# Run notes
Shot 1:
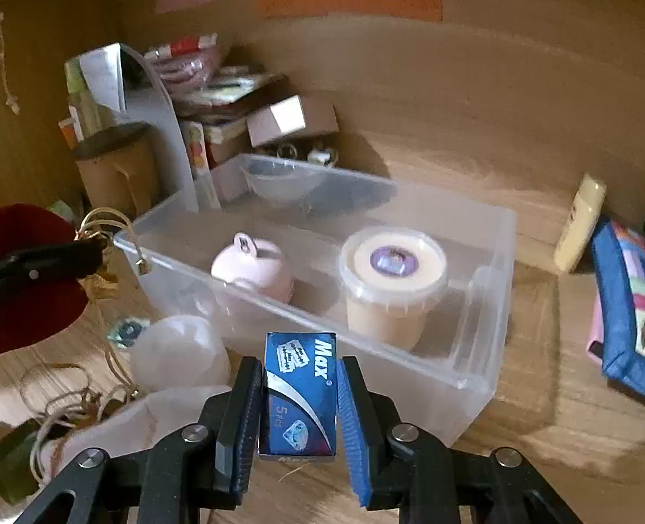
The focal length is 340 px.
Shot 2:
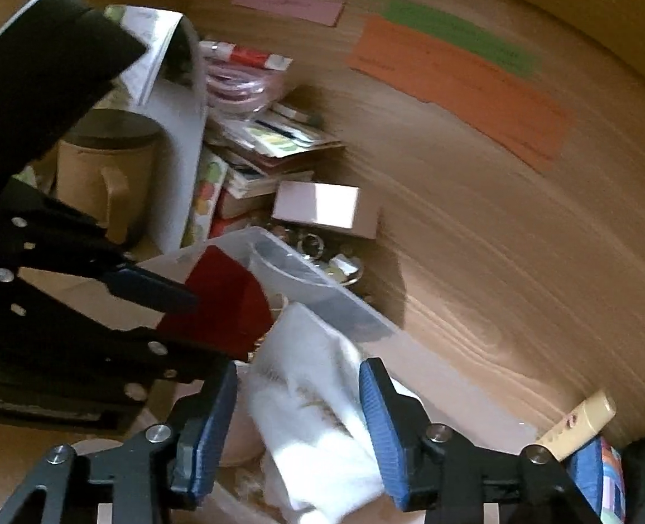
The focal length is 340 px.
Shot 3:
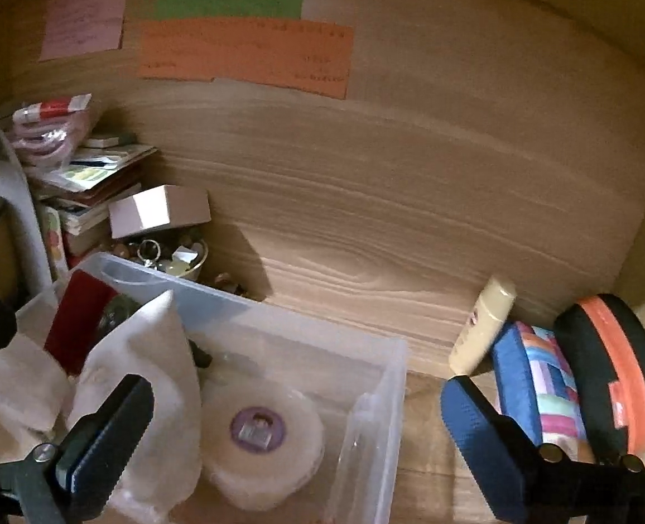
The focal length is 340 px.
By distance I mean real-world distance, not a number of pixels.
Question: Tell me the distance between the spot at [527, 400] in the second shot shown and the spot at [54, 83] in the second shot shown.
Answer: 40.0 centimetres

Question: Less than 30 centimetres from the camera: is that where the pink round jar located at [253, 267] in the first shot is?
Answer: Yes

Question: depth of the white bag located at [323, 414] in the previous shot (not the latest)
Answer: 10.8 centimetres

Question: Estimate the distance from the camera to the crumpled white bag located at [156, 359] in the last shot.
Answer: 12.3 centimetres

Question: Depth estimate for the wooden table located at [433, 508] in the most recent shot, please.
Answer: 18.7 centimetres

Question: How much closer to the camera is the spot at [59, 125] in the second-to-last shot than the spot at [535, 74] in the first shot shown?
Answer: 18.8 centimetres

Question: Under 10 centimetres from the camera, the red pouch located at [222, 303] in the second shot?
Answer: No

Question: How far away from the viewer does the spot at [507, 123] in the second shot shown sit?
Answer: 24.3 centimetres

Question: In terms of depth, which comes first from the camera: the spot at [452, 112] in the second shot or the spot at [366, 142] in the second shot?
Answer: The spot at [452, 112] in the second shot

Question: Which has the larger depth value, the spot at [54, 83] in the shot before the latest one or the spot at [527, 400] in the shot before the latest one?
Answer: The spot at [527, 400] in the shot before the latest one

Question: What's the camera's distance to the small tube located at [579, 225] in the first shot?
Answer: 26.1 centimetres

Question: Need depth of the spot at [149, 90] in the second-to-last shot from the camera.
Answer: 18.5 centimetres

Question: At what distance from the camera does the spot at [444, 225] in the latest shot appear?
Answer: 29.4 centimetres

